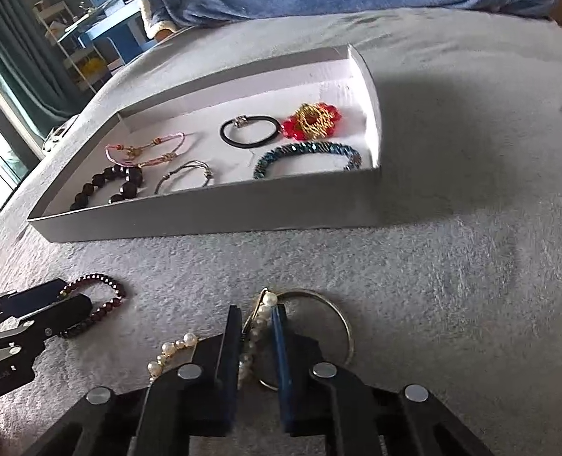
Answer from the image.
lens-to-surface at (347,254) distance (millimetres): 135
the surface at (401,350) range from camera (millimetres): 99
depth order the surface at (96,118) vs the surface at (130,106) - farther: surface at (96,118)
